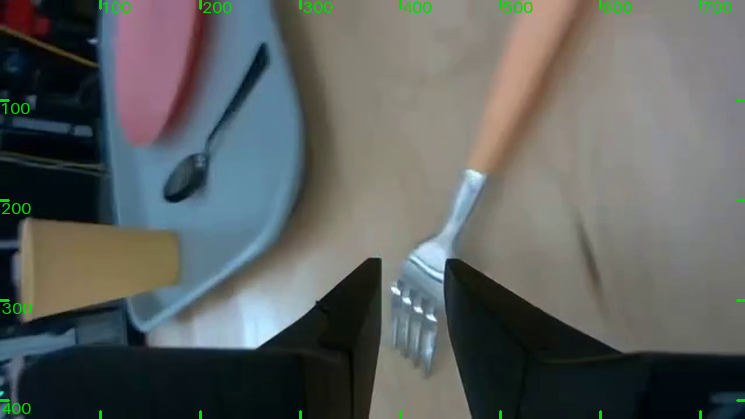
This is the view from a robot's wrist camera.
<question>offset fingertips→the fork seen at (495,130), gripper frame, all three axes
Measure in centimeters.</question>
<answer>3.3 cm right, then 3.7 cm up, then 4.2 cm forward.</answer>
